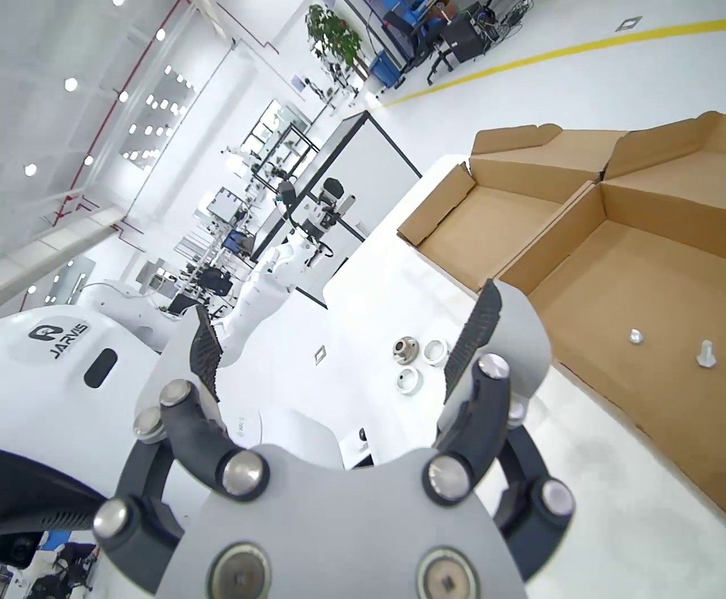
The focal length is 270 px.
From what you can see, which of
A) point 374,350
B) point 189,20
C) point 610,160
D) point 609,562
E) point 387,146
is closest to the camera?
point 609,562

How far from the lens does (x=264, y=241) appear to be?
1.075m

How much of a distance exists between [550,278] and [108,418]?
0.613m

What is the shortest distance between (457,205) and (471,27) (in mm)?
3480

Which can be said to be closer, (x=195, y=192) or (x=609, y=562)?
(x=609, y=562)

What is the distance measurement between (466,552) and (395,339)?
20.89 inches

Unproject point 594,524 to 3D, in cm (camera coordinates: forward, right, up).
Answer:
(22.6, 23.0, -21.9)

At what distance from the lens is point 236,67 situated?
15.844 ft

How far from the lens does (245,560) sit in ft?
0.150

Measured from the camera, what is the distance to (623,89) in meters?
1.239

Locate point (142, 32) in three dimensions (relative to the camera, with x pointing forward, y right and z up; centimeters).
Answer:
(409.6, -341.6, 427.3)

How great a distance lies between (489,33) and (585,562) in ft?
13.698

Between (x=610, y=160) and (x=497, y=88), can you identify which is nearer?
(x=610, y=160)

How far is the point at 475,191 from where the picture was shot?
628 millimetres

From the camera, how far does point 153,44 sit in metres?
4.389

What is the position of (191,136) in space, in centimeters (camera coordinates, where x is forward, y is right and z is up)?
(507.1, -300.6, 293.0)

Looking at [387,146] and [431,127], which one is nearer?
[387,146]

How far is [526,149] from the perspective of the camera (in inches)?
23.93

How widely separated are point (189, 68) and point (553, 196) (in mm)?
6666

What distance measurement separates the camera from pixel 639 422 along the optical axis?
23.6 centimetres

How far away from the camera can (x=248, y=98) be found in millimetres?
5059

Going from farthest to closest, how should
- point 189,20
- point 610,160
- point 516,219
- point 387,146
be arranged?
point 189,20
point 387,146
point 516,219
point 610,160

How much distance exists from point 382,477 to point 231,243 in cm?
399.3
